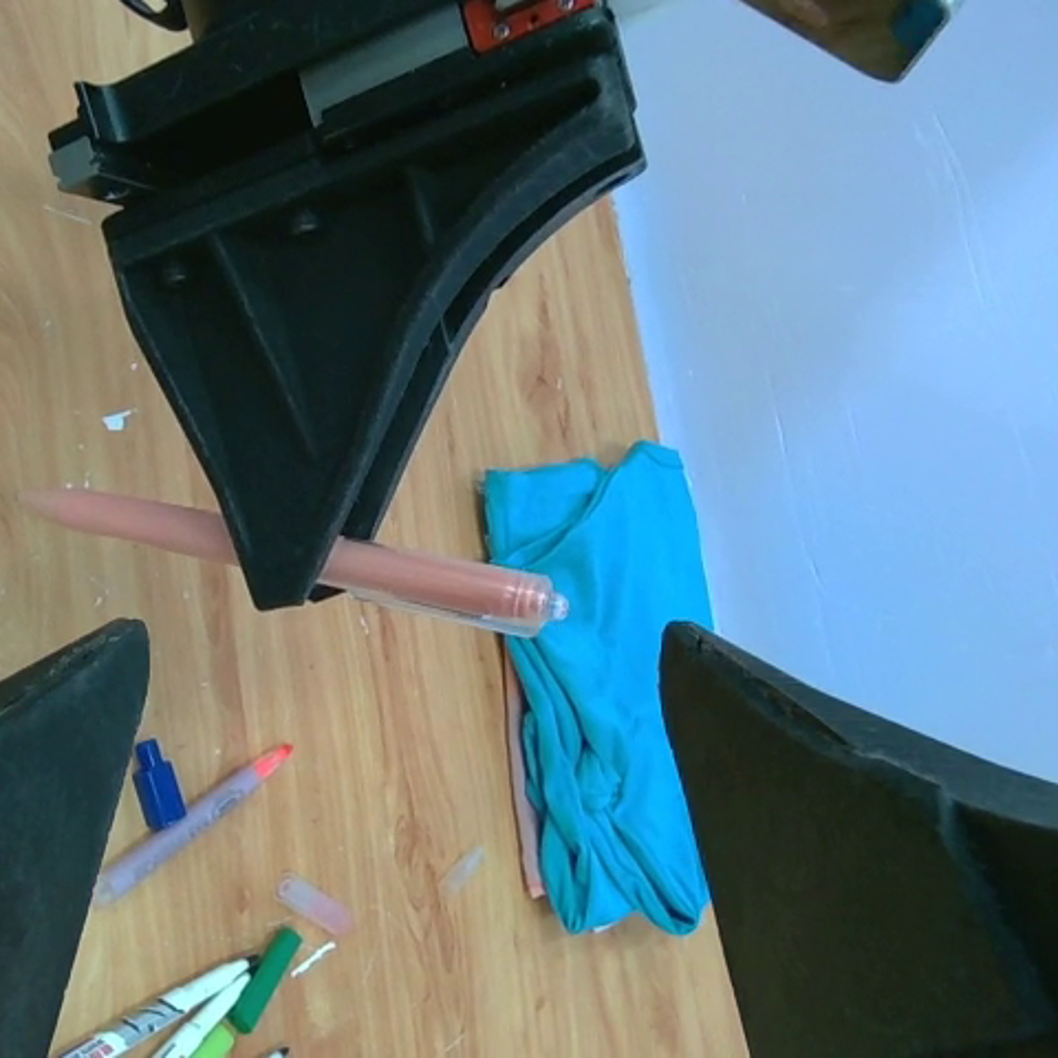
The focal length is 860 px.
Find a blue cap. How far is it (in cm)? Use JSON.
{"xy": [157, 783], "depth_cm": 33.6}
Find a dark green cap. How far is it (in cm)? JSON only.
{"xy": [245, 1015], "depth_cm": 34.1}
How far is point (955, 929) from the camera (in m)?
0.070
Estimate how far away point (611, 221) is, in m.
0.737
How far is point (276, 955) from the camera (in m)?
0.358
